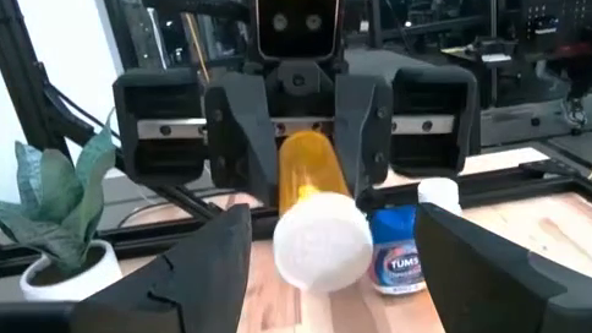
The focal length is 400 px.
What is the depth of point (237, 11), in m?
0.21
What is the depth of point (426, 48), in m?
3.43
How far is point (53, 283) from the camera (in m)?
0.41
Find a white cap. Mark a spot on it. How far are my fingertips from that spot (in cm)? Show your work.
Where the fingertips would meet: at (339, 219), depth ≈ 10.9 cm
White cap: at (322, 243), depth ≈ 10.6 cm
Forward = object depth - fingertip depth = 10.6 - 10.9 = -0.3 cm
Right of the fingertips ≈ -0.5 cm
Down from the fingertips ≈ 0.6 cm
Straight-line distance = √(forward² + right² + down²) = √((-0.3)² + (-0.5)² + 0.6²) = 0.8 cm
